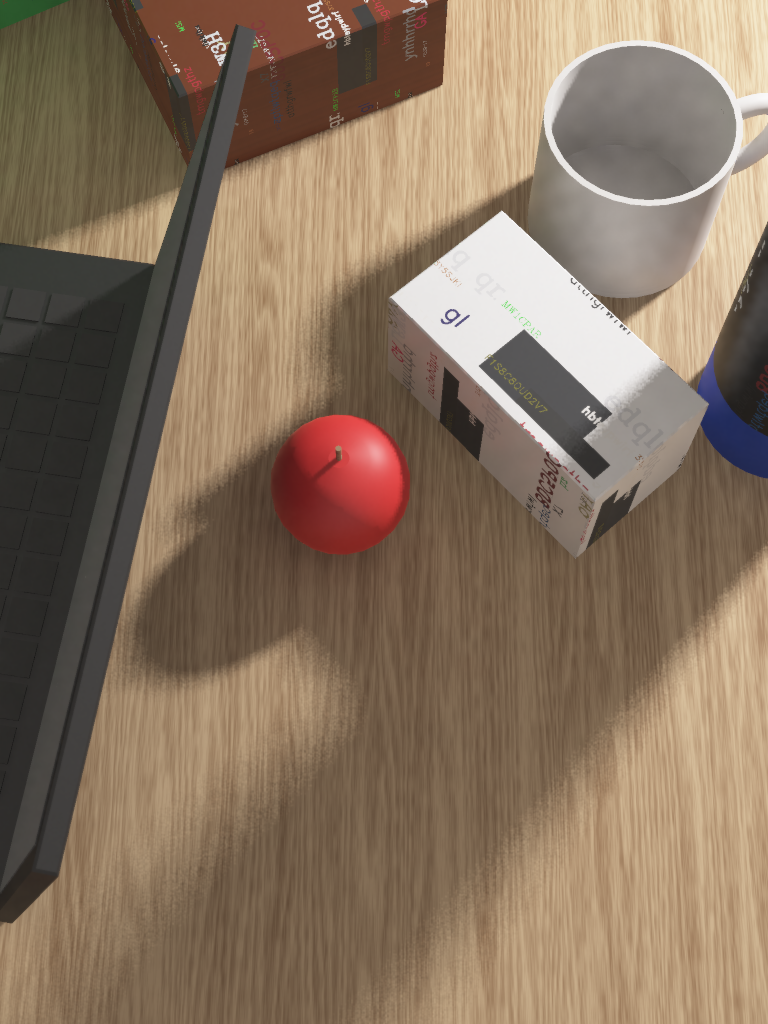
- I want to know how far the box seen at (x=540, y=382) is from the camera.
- Depth: 0.648 m.
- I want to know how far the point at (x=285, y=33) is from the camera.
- Depth: 0.718 m.
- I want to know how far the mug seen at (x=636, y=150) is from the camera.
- Depth: 0.770 m.
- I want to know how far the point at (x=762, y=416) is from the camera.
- Depth: 0.659 m.
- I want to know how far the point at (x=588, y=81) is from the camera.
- Depth: 0.717 m.
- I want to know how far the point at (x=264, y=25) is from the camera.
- Depth: 0.720 m.
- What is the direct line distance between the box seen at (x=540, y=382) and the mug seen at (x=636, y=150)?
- Close to 0.187 m.
